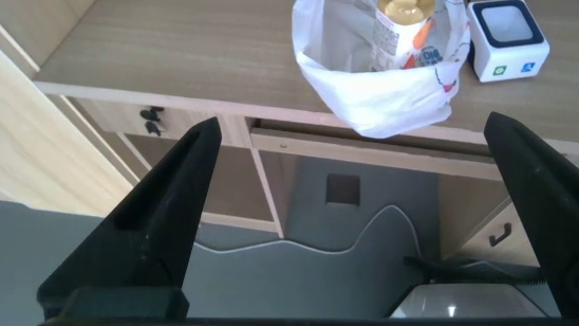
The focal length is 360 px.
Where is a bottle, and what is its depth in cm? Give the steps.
Pixel: (405, 12)
Edges: (377, 11), (431, 17)
Size in the image = sqrt((431 - 377)**2 + (17 - 11)**2) = 54 px
Physical size ~ 6.4 cm
Depth = focal length * physical size / size in the image = 360 * 6.4 / 54 = 42.7 cm
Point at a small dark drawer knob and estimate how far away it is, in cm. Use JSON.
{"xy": [493, 240], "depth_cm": 79.9}
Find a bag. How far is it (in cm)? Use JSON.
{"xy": [388, 103], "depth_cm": 40.8}
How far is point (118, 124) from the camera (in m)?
0.61
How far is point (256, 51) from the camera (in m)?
0.55
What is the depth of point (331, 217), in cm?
111.6
